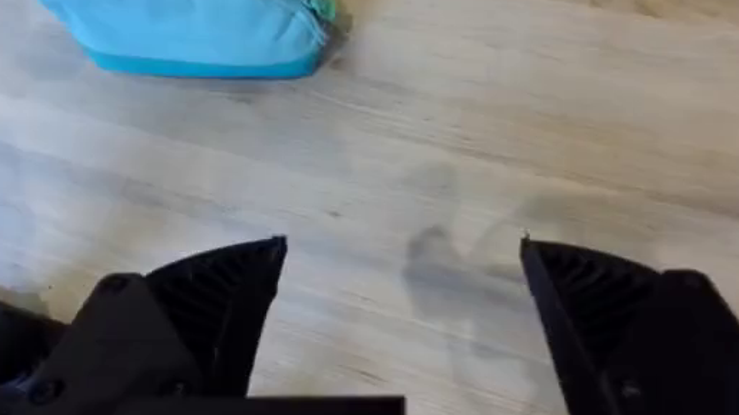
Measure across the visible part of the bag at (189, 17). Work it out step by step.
True size ≈ 22.0 cm
Endpoints: (57, 15), (332, 20)
Apparent size = √((332 − 57)² + (20 − 15)²) = 275 px
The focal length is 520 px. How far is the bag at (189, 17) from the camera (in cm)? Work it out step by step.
Depth = focal length × true size / apparent size = 520 × 22.0 / 275 = 41.6 cm
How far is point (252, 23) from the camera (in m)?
0.40
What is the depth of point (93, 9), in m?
0.41
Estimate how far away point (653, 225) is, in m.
0.40
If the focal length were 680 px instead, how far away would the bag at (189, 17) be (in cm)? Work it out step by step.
Depth = focal length × true size / apparent size = 680 × 22.0 / 275 = 54.4 cm
